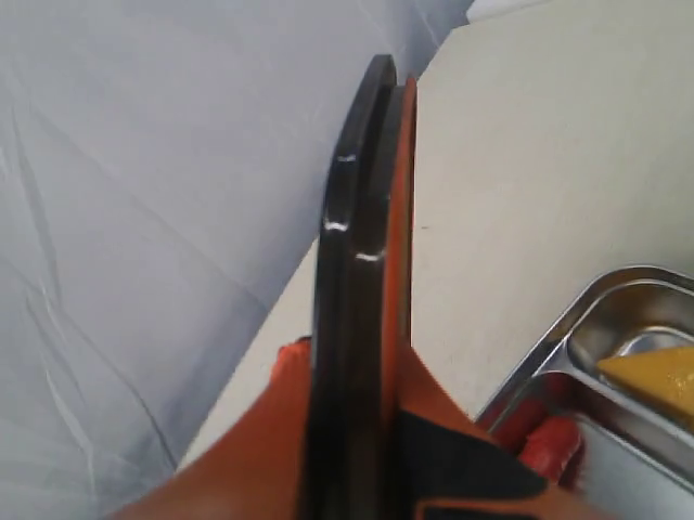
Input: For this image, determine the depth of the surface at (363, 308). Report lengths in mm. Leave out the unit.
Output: 78
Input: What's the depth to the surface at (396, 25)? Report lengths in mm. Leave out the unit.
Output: 881
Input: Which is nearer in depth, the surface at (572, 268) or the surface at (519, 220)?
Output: surface at (572, 268)
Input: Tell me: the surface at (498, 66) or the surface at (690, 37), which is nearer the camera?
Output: surface at (690, 37)
